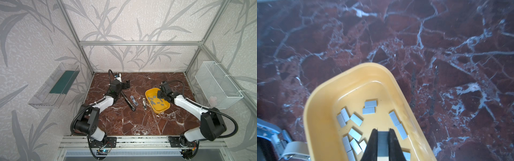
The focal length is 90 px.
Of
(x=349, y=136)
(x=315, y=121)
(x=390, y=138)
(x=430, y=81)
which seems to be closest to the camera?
(x=390, y=138)

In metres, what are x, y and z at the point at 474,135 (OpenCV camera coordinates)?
(0.178, 0.102, 0.188)

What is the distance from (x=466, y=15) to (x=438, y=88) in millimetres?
205

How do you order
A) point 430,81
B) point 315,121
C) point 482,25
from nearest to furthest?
point 315,121 → point 430,81 → point 482,25

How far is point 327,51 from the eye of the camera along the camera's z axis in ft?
0.811

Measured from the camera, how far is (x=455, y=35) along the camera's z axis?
0.787 feet

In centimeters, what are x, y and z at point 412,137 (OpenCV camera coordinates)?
(5.5, 10.8, 18.6)

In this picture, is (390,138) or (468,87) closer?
(390,138)

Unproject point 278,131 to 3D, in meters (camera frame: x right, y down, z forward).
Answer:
(-0.236, 0.105, 0.189)

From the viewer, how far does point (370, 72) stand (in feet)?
0.647

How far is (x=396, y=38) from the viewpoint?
0.807ft

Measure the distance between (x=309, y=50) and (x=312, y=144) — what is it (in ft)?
0.757

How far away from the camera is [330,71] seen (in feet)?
0.766

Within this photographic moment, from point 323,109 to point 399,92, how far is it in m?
0.159

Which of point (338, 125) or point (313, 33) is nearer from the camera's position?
point (338, 125)

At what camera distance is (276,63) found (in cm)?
24.7

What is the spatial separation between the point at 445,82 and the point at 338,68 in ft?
0.871

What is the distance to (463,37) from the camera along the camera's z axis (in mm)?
238

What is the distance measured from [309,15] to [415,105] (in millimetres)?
401

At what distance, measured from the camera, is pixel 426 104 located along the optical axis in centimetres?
20.5

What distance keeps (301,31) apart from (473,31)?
0.479 metres

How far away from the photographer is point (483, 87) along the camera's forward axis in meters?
0.208

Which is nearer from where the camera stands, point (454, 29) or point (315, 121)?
point (315, 121)
